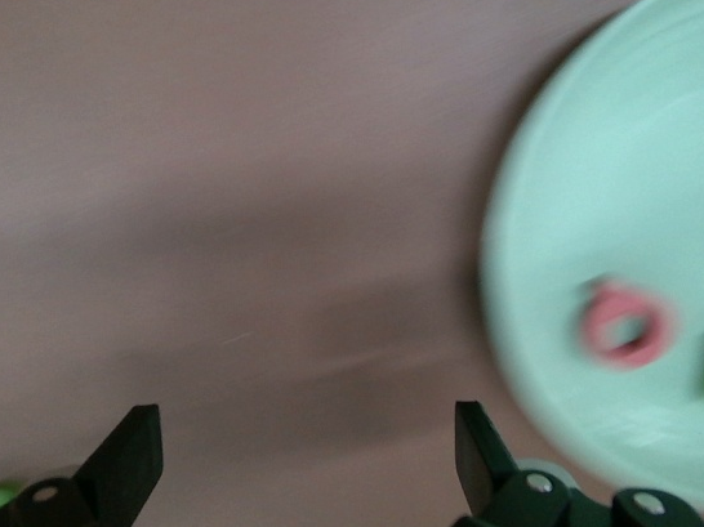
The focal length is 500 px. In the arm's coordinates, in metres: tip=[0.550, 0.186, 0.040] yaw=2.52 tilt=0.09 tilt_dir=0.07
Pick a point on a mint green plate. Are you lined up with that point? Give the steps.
Mint green plate: pixel (625, 175)
Going straight down, the gripper lands at: (321, 353)
Gap right in the image ≈ 0.118 m
Gap up in the image ≈ 0.074 m
Image right, in the arm's axes = (cos(yaw), sin(yaw)) = (cos(2.52), sin(2.52)) = (-0.813, 0.582)
Image up, in the arm's axes = (-sin(yaw), cos(yaw)) = (-0.582, -0.813)
Move = gap right × image right + gap up × image up = 0.118 × (-0.813, 0.582) + 0.074 × (-0.582, -0.813) = (-0.139, 0.009) m
Target = tip + move = (0.550, 0.186) + (-0.139, 0.009) = (0.411, 0.195) m
Distance to move = √((-0.139)² + 0.009²) = 0.139 m
Lined up (within 0.02 m)? 0.139 ≥ 0.02, so no
